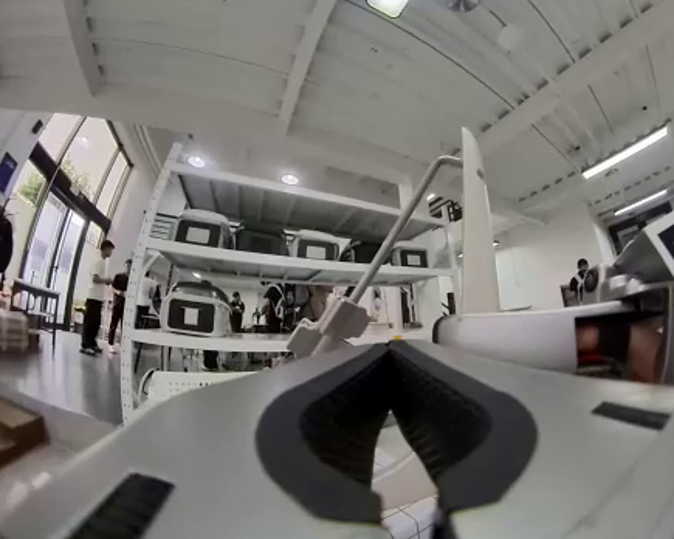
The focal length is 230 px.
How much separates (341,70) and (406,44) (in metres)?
0.513

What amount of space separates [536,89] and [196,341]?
2918mm

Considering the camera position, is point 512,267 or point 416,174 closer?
point 416,174

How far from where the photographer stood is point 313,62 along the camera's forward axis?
1.292m

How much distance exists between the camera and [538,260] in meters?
3.595

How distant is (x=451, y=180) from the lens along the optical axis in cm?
254.3

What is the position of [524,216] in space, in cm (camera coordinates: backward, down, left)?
(-315.4, -83.3, -319.7)

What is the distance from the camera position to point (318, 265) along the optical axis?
122.5 cm

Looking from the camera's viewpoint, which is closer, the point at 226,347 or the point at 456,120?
the point at 226,347

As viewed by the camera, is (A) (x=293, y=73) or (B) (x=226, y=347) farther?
(A) (x=293, y=73)

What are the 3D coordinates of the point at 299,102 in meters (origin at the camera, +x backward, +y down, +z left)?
(-1.669, -1.377, 0.358)

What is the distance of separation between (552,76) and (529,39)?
47.7cm

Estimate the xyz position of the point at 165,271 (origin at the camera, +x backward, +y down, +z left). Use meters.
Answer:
(-5.275, 0.174, 4.221)

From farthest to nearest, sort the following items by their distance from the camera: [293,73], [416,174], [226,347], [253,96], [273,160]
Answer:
[273,160]
[416,174]
[253,96]
[293,73]
[226,347]

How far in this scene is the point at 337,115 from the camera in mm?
1795

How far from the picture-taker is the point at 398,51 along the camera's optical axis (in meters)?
1.148

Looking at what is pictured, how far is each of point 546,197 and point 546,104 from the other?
7.246ft

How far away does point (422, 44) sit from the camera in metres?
1.061

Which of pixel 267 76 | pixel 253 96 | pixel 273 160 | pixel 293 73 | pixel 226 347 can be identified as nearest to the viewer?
pixel 226 347

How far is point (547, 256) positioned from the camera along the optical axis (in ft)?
11.221

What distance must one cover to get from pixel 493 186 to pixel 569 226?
6.955 ft

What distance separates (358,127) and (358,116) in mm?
131

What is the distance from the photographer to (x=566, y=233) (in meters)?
3.089
